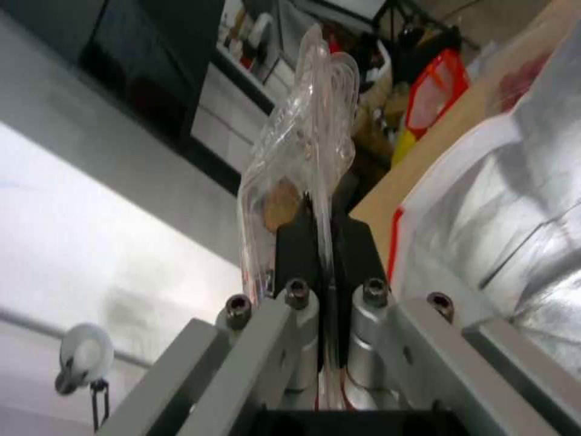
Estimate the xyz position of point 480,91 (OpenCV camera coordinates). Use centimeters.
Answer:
(38.4, -19.0, 58.2)

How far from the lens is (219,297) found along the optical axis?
899 millimetres

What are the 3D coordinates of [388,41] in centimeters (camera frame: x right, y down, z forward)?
(74.0, -98.5, 216.9)

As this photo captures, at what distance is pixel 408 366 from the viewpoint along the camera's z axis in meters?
0.08

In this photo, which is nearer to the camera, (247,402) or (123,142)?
(247,402)

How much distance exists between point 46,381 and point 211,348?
4.379ft

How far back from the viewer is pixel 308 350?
0.09 m

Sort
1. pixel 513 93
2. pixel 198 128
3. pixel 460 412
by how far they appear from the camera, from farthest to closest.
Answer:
1. pixel 198 128
2. pixel 513 93
3. pixel 460 412

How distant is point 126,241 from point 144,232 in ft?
0.19

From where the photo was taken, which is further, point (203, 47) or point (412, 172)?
point (203, 47)

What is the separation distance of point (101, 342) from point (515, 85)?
1.04 m

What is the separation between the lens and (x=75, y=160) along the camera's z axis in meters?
0.64

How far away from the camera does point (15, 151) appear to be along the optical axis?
603mm

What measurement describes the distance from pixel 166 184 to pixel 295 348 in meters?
0.79

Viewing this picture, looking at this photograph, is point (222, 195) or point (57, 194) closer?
point (57, 194)

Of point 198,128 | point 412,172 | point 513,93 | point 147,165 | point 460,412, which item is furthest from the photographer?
point 198,128

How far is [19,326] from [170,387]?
1.17 m

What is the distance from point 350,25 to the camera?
2.50 meters

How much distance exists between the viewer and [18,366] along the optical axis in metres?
0.98

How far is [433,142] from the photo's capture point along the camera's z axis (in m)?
0.62

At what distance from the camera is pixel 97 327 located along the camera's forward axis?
804 millimetres

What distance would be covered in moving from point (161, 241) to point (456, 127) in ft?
2.37

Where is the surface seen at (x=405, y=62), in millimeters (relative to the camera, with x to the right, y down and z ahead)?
(761, -769, 1917)
